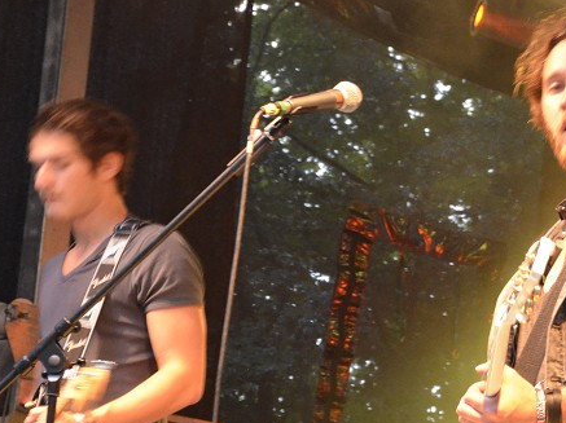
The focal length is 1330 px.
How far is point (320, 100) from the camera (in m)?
3.025
